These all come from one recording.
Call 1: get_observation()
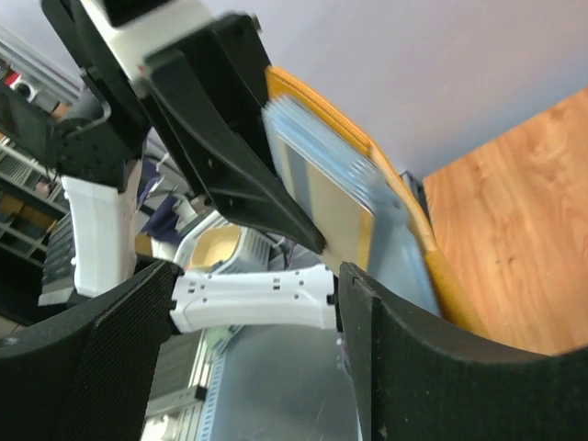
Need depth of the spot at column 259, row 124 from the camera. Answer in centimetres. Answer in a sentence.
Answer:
The photo places the spot at column 259, row 124 at a depth of 23.3 cm.
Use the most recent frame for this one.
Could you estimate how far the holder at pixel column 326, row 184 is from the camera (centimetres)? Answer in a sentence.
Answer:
The distance from the camera to the holder at pixel column 326, row 184 comes out to 15.4 cm.
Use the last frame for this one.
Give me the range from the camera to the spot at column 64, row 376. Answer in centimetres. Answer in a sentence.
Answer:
Along the camera's viewing axis, the spot at column 64, row 376 is 7.0 cm out.
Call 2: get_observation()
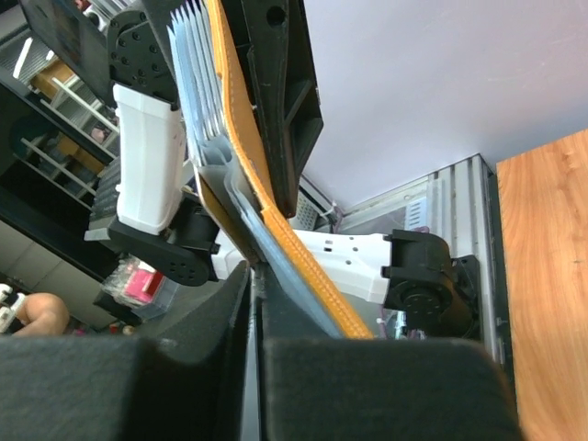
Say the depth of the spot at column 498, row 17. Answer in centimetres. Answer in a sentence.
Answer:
The estimated depth of the spot at column 498, row 17 from the camera is 51.3 cm.
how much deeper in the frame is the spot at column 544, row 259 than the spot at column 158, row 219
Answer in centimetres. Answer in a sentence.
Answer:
Measured from the camera, the spot at column 544, row 259 sits behind the spot at column 158, row 219 by 7.3 cm.
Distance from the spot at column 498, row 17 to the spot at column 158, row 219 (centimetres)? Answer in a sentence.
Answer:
The estimated distance from the spot at column 498, row 17 to the spot at column 158, row 219 is 48.9 cm.
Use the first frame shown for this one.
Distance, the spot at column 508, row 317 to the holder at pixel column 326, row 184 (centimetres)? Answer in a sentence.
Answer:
The segment joining the spot at column 508, row 317 and the holder at pixel column 326, row 184 has a length of 39.5 cm.
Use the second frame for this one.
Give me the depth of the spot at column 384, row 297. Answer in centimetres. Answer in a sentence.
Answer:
Measured from the camera, the spot at column 384, row 297 is 42.2 cm away.
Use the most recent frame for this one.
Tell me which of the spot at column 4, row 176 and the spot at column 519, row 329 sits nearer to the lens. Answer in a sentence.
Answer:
In the depth comparison of the spot at column 4, row 176 and the spot at column 519, row 329, the closer one is the spot at column 519, row 329.
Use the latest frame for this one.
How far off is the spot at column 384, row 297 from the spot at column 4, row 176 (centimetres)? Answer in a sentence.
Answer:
Measured point to point, the spot at column 4, row 176 and the spot at column 384, row 297 are 447.6 cm apart.
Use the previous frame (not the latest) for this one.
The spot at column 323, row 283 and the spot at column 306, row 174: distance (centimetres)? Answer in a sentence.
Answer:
In the real scene, the spot at column 323, row 283 and the spot at column 306, row 174 are separated by 30.9 cm, point to point.
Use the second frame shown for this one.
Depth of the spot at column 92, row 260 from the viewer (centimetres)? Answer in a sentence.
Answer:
In camera coordinates, the spot at column 92, row 260 has a depth of 400.2 cm.
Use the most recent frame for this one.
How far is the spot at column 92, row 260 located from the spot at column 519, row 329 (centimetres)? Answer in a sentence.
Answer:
Going straight from the spot at column 92, row 260 to the spot at column 519, row 329 covers 427.7 cm.
